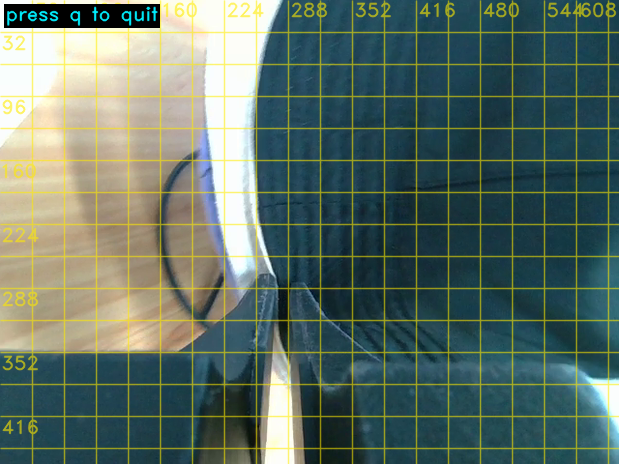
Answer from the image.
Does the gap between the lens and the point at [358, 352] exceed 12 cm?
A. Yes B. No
B
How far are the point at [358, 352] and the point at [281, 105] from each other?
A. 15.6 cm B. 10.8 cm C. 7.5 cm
B
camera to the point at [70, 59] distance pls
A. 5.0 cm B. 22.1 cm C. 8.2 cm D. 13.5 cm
B
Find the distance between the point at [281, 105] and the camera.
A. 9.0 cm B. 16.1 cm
B
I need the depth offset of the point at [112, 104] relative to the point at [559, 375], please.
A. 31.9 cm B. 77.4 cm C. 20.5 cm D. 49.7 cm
C
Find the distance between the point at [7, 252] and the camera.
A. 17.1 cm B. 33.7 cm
A
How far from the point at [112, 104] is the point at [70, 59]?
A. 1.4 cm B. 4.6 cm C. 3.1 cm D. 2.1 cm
C
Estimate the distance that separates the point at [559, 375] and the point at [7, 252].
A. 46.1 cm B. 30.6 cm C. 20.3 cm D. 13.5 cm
C
